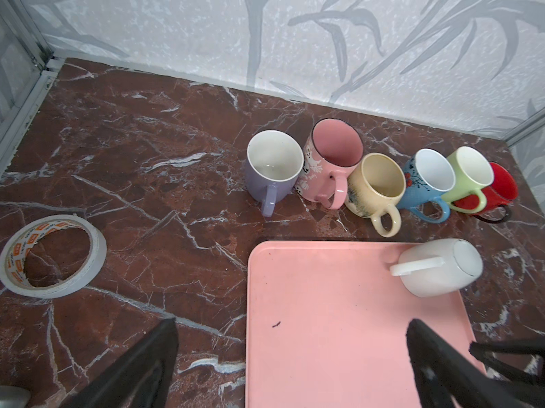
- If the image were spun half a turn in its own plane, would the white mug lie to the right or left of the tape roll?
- left
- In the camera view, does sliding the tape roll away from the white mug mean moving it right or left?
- left
